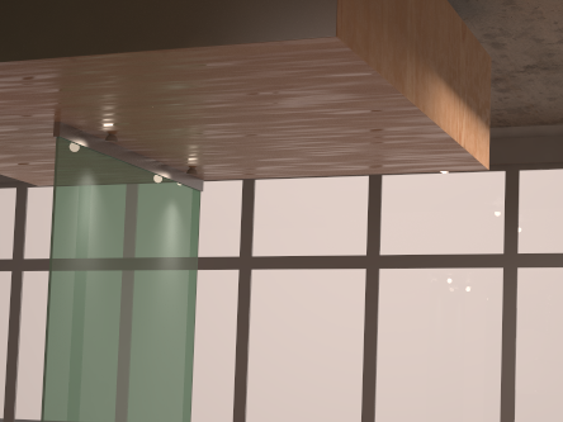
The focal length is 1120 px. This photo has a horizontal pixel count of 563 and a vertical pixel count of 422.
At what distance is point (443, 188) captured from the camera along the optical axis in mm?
8009

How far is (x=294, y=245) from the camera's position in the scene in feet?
27.6

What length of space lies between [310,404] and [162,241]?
2.79 metres

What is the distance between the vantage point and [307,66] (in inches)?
156

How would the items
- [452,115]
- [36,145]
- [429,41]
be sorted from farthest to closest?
[36,145]
[452,115]
[429,41]

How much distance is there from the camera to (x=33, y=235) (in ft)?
30.6

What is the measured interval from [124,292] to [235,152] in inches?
33.5

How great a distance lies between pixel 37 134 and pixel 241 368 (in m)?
3.56

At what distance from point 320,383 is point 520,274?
1675 mm

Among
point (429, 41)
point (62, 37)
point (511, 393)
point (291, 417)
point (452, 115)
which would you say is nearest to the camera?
point (62, 37)

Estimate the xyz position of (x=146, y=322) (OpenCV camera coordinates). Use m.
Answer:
(-0.67, 0.56, 5.61)

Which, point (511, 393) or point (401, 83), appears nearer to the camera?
point (401, 83)

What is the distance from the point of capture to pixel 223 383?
27.7 ft

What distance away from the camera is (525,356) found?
7.56 meters

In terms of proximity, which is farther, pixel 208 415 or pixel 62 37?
pixel 208 415

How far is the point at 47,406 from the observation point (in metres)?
4.84

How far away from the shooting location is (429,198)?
803 cm

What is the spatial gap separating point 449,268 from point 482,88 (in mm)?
2630

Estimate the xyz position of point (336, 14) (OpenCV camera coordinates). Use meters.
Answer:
(0.18, -0.62, 3.63)

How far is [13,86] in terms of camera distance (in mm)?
4459

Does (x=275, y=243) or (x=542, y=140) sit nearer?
(x=542, y=140)

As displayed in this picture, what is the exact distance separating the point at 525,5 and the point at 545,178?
96.8 inches

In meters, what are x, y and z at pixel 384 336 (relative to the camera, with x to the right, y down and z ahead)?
(0.74, 0.90, 8.00)
